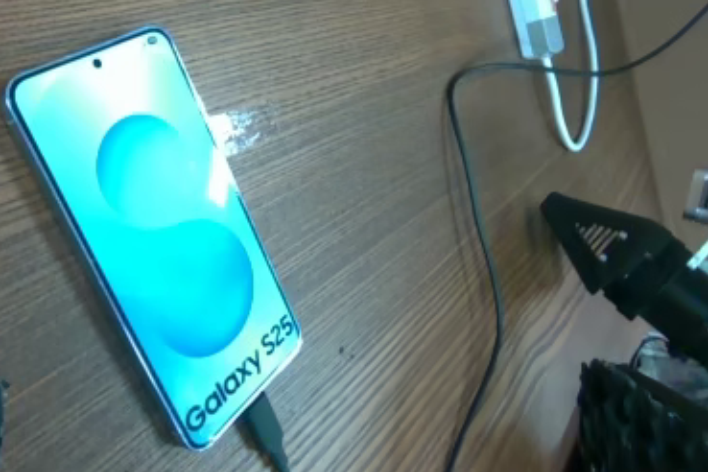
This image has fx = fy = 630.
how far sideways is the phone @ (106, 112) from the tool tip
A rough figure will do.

My estimate is 7 centimetres to the left.

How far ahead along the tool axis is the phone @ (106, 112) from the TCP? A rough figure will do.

13 centimetres from the fingertips.

